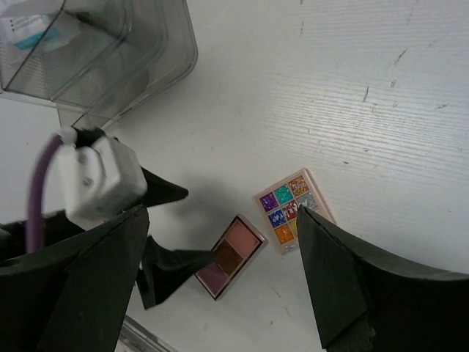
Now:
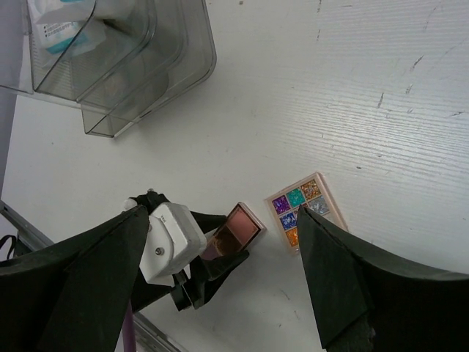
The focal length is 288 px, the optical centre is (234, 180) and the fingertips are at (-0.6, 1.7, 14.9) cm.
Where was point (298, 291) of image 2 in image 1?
[289, 288]
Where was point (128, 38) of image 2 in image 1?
[104, 32]
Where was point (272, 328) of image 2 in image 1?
[264, 325]
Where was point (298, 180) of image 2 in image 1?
[286, 177]
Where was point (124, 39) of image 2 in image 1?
[100, 33]
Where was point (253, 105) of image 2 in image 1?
[237, 100]
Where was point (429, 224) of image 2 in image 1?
[416, 218]
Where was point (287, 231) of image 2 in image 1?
[276, 228]
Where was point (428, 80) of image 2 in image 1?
[412, 73]
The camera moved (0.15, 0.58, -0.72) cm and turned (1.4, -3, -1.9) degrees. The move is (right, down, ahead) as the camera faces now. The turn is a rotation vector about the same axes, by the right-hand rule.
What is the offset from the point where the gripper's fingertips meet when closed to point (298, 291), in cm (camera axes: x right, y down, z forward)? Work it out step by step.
In image 1: (289, 288)
Lens distortion: small
Without the rotation = (289, 288) rotated by (-1.4, 3, 1.9) degrees = (302, 299)
Parallax in y = 299 − 291 = 8 px, too small to triangulate
Depth ≈ 31.5 cm
Right of the camera = (x − centre x) × depth ÷ focal length = (298 − 234) × 31.5 ÷ 288 = 7.0 cm
Down from the camera = (y − centre y) × depth ÷ focal length = (291 − 180) × 31.5 ÷ 288 = 12.1 cm
Offset = (right, down, depth) − fingertips = (7.0, 12.1, 31.5) − (-0.6, 1.7, 14.9) = (7.6, 10.4, 16.6) cm
Between the fingers? no
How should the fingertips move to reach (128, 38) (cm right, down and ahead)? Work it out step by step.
In image 1: (104, 32)
Lens distortion: small
Without the rotation = (104, 32) rotated by (-1.4, 3, 1.9) degrees = (128, 40)
Parallax in y = 40 − 38 = 2 px, too small to triangulate
Depth ≈ 31.2 cm
Right of the camera ≈ -11.6 cm
Down from the camera ≈ -15.6 cm
Offset = (right, down, depth) − fingertips = (-11.6, -15.6, 31.2) − (-0.6, 1.7, 14.9) = (-11.0, -17.3, 16.3) cm
Between the fingers? no
